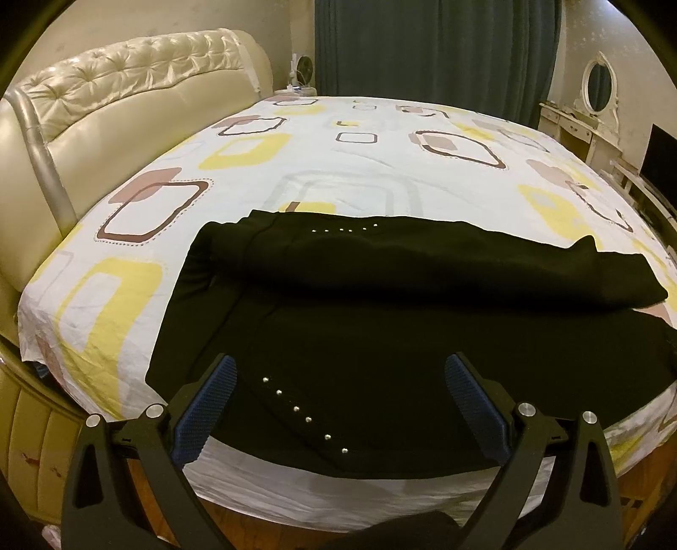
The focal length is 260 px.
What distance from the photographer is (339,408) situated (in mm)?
167

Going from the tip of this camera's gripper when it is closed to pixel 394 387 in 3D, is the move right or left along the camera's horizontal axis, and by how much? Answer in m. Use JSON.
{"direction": "right", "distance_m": 0.040}

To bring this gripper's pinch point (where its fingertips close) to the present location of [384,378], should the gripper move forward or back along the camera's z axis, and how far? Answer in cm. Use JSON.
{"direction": "forward", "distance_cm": 5.0}

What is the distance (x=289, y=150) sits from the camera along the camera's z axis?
0.548 m

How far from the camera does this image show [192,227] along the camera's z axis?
1.121 ft

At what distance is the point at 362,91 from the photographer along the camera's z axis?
86.21 inches

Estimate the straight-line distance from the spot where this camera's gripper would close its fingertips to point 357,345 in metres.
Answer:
0.070

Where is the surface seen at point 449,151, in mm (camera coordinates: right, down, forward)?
(276, -333, 555)

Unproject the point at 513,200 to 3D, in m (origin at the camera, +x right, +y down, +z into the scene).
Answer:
(0.327, -0.157, 0.396)

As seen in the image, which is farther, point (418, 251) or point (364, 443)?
point (418, 251)

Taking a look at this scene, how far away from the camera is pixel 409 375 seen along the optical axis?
0.593 feet

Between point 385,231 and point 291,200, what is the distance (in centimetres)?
17.1

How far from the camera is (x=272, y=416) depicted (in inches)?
6.42

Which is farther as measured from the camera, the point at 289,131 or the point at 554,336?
the point at 289,131

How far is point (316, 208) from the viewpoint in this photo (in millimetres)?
363

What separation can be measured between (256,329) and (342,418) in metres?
0.103

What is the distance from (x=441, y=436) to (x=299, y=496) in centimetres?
10.7

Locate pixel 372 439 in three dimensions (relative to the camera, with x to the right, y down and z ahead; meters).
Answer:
(0.022, 0.105, 0.151)

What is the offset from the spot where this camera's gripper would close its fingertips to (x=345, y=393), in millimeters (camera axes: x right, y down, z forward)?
(4, 45, 44)

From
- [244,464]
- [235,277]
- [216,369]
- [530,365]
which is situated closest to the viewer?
[216,369]

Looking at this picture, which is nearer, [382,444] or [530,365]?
[382,444]

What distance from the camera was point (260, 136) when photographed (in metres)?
0.659

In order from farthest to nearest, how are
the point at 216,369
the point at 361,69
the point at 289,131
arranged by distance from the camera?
the point at 361,69 → the point at 289,131 → the point at 216,369

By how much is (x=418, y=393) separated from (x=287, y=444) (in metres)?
0.099

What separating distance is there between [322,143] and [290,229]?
0.429 metres

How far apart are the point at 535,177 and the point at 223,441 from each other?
2.617ft

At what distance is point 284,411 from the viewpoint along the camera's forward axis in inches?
6.53
